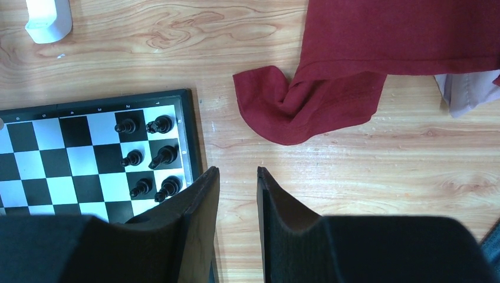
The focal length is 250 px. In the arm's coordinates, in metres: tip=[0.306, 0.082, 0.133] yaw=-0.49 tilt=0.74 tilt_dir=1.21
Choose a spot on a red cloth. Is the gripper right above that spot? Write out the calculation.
Red cloth: at (330, 100)
Spot straight below the gripper: (255, 144)
Error right in the picture ≈ 0.072 m
Error up in the picture ≈ 0.044 m
Picture right, in the arm's axes = (cos(yaw), sin(yaw)) = (cos(-0.49), sin(-0.49)) = (0.882, -0.471)
Picture up, in the arm's axes = (-sin(yaw), cos(yaw)) = (0.471, 0.882)
Move = error right · picture right + error up · picture up = 0.072 · (0.882, -0.471) + 0.044 · (0.471, 0.882) = (0.084, 0.005) m
Target = tip + move = (0.306, 0.082) + (0.084, 0.005) = (0.390, 0.087) m
Length of the move = √(0.084² + 0.005²) = 0.084 m
Lined up (within 0.02 m)? 0.084 ≥ 0.02, so no
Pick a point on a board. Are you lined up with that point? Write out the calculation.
Board: at (59, 159)
Spot straight below the gripper: (255, 144)
Error right in the picture ≈ -0.211 m
Error up in the picture ≈ -0.019 m
Picture right, in the arm's axes = (cos(yaw), sin(yaw)) = (cos(-0.49), sin(-0.49)) = (0.882, -0.471)
Picture up, in the arm's axes = (-sin(yaw), cos(yaw)) = (0.471, 0.882)
Move = error right · picture right + error up · picture up = -0.211 · (0.882, -0.471) + (-0.019) · (0.471, 0.882) = (-0.195, 0.083) m
Target = tip + move = (0.306, 0.082) + (-0.195, 0.083) = (0.111, 0.165) m
Length of the move = √((-0.195)² + 0.083²) = 0.212 m
Lined up (within 0.02 m)? 0.212 ≥ 0.02, so no
